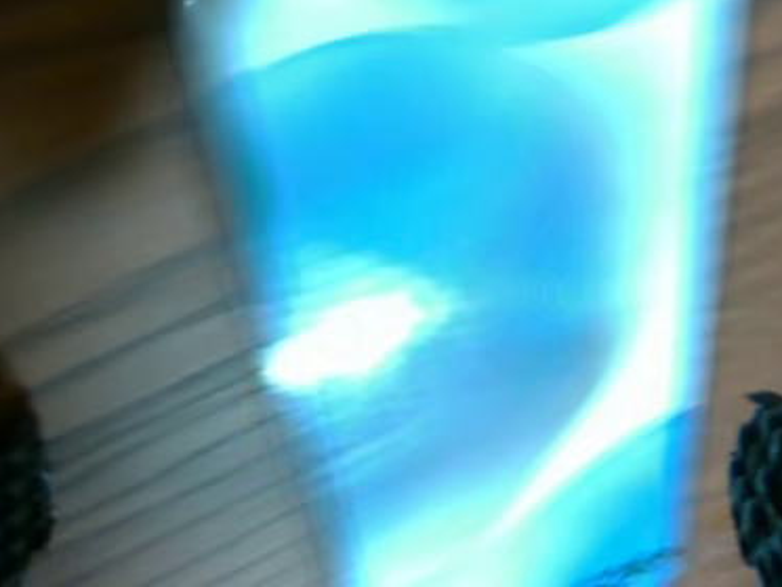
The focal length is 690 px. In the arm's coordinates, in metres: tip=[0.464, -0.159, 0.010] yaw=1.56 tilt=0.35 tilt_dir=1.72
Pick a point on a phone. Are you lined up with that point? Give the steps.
Phone: pixel (459, 36)
Going straight down, the gripper lands at: (332, 388)
Gap right in the image ≈ 0.018 m
Gap up in the image ≈ 0.054 m
Image right, in the arm's axes = (cos(yaw), sin(yaw)) = (cos(1.56), sin(1.56)) = (0.011, 1.000)
Image up, in the arm's axes = (-sin(yaw), cos(yaw)) = (-1.000, 0.011)
Move = gap right × image right + gap up × image up = 0.018 × (0.011, 1.000) + 0.054 × (-1.000, 0.011) = (-0.054, 0.019) m
New position = tip + move = (0.464, -0.159) + (-0.054, 0.019) = (0.410, -0.140) m
Distance to move = √((-0.054)² + 0.019²) = 0.057 m
Lined up (within 0.02 m)? 0.057 ≥ 0.02, so no
